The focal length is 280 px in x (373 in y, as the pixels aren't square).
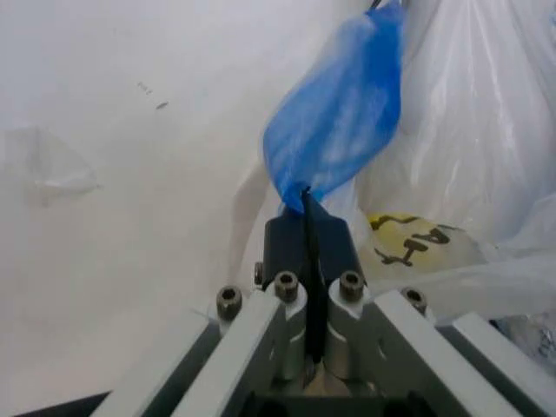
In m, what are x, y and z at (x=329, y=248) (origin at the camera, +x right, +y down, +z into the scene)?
(0.019, 0.011, 0.103)

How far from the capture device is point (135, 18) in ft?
0.792

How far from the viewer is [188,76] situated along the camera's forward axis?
0.279 meters

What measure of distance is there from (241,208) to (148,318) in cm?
19.2

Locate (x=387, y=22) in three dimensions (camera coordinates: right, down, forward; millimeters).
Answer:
(62, -78, 156)

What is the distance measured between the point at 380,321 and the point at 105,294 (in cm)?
39.3

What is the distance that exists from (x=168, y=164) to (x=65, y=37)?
12.1 cm

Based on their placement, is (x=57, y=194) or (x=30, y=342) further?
(x=30, y=342)

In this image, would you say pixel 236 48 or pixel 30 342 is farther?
pixel 30 342

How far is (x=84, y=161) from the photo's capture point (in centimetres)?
28.2

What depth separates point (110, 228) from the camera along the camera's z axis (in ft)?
1.072

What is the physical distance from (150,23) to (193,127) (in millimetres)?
83

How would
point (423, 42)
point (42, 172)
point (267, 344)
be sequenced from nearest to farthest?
point (267, 344), point (42, 172), point (423, 42)

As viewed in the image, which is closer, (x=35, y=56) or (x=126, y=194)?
(x=35, y=56)

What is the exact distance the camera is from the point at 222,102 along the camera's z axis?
0.993ft

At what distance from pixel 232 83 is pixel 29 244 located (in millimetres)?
258

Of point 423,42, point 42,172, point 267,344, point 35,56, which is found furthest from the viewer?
point 423,42

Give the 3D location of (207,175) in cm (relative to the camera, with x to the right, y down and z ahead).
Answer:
(-8.3, -3.1, 33.7)

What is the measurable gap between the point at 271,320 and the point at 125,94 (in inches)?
10.35

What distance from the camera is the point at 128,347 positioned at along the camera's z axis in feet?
1.399

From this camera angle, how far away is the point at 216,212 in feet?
1.203

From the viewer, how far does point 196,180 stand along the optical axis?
0.336 meters

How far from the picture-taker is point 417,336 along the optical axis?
0.065m
